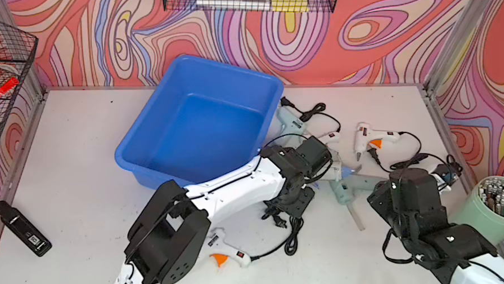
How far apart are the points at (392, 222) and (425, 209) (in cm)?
9.1
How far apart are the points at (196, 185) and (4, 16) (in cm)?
76.1
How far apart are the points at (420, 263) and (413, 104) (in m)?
0.73
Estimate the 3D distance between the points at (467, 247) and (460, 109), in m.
0.71
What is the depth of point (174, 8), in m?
1.08
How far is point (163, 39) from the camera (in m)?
1.14
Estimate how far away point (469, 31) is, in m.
1.09
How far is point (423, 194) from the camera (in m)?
0.61
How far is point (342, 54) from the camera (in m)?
1.18
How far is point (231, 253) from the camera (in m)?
0.89
